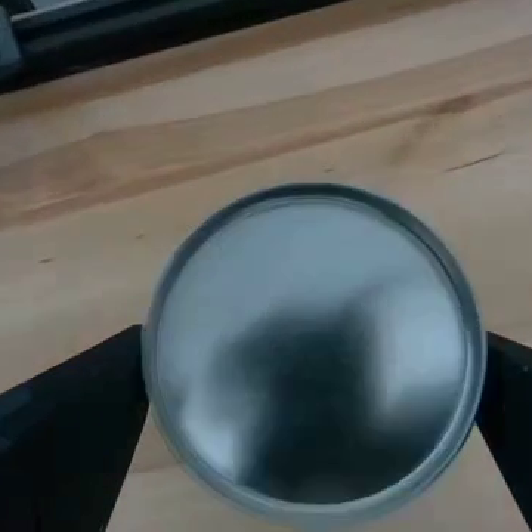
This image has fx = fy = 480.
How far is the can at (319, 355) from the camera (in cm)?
9.6
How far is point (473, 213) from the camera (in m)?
0.199
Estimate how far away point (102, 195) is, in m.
0.210
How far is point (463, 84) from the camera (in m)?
0.211
